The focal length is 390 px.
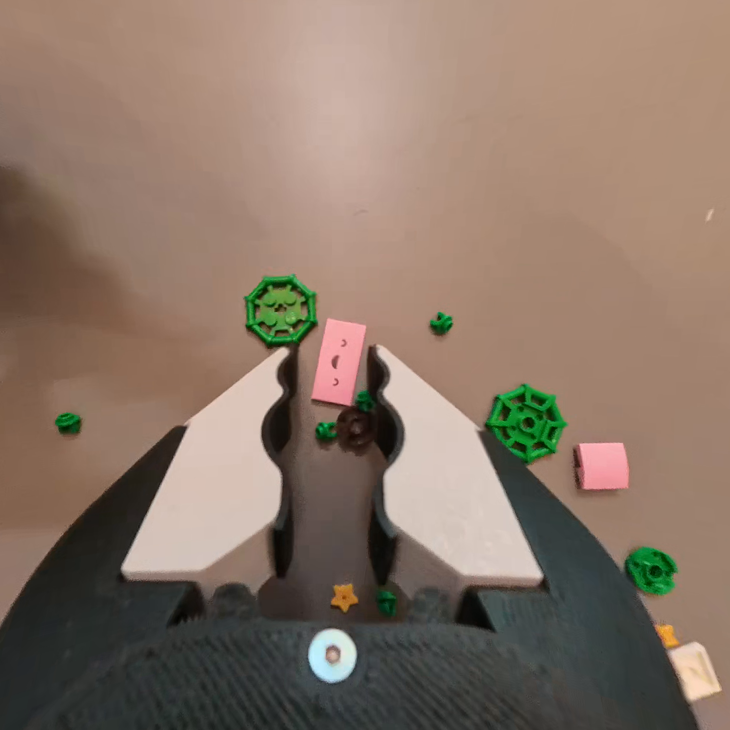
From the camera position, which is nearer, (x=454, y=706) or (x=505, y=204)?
(x=454, y=706)

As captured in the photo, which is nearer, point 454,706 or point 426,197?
point 454,706

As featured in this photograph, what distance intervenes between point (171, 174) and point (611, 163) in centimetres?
18.0

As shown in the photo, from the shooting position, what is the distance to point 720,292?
0.558 feet

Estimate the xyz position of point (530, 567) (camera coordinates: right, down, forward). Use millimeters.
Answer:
(26, 33, 65)

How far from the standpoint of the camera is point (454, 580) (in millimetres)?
63

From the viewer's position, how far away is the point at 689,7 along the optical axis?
0.184 meters

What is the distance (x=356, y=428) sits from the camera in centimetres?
15.0

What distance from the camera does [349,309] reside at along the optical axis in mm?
159

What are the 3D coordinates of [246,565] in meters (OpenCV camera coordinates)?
(-0.021, 0.035, 0.065)

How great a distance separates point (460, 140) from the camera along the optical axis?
0.171 meters

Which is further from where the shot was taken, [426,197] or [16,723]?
[426,197]

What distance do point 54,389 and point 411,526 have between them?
0.507ft

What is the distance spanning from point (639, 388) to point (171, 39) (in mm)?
239

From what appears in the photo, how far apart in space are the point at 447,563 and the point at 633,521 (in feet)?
0.430

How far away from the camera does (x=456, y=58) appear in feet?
0.573

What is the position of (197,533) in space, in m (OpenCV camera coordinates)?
(-0.030, 0.030, 0.065)

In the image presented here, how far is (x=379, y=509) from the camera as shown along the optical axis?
7.3cm

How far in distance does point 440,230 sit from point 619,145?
0.081 m

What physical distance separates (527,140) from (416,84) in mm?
52

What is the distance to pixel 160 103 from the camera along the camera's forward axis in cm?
16.4
